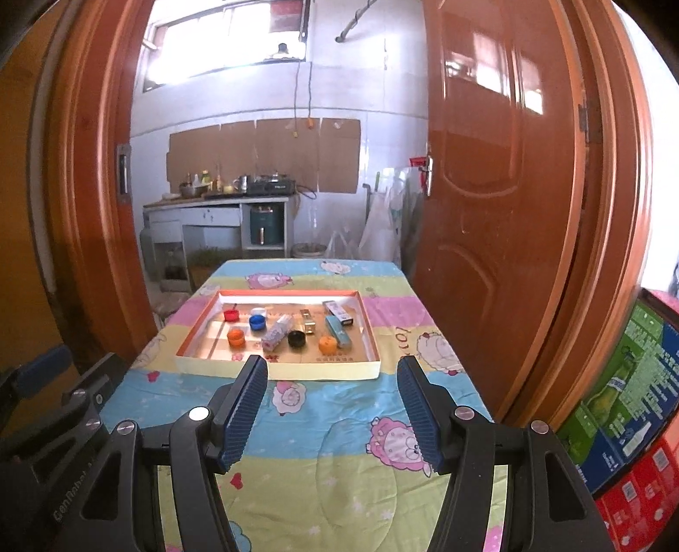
[request] The spot at x=147, y=120 is how far from the camera?
[reply] 181.6 cm.
[request] How far does the camera sit from the cartoon quilt @ x=339, y=409?
[reply] 30.3 cm.
[request] Depth estimate for the shallow cardboard tray @ x=278, y=370, please.
[reply] 33.8 cm.
